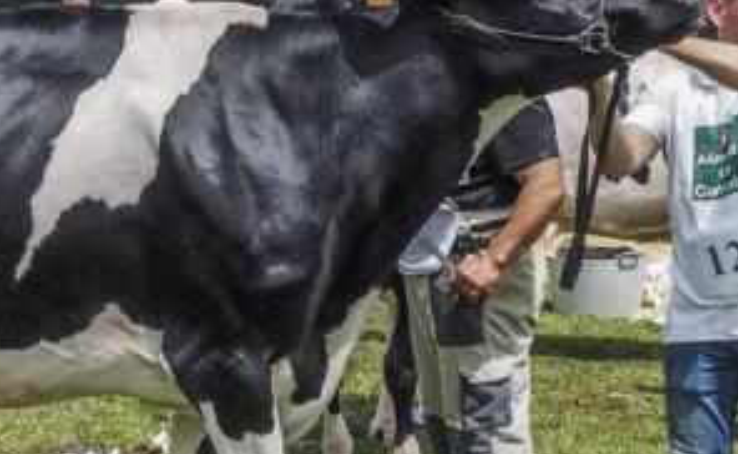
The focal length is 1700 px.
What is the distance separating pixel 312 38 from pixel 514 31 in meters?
0.62

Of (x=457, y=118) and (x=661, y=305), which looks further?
(x=661, y=305)

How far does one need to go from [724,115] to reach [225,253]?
56.9 inches

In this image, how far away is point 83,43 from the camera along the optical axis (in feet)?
16.1

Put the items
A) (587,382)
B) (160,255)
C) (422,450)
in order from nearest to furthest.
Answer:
(160,255) → (422,450) → (587,382)

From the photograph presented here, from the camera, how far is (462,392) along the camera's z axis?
18.6 ft

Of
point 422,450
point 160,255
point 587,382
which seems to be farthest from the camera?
point 587,382

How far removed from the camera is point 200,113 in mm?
4674

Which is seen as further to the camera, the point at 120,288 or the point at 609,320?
the point at 609,320

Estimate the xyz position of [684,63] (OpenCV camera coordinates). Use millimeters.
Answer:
(834, -432, 4513)

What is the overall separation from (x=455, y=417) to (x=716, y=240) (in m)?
1.35

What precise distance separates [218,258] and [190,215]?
14cm

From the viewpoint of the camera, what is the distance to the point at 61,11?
503 cm

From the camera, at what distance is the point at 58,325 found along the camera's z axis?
480 cm

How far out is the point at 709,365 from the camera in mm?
4747

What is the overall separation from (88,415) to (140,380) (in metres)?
3.77

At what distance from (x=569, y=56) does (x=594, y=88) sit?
329 millimetres

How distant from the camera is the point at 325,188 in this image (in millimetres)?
4635

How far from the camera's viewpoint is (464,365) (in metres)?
5.64

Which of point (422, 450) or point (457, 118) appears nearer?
point (457, 118)

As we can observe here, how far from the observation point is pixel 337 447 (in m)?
7.26

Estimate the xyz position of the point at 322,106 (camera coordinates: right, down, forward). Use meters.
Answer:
(-0.13, -0.33, 4.69)

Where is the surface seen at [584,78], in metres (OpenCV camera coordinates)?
(0.56, -0.39, 4.47)
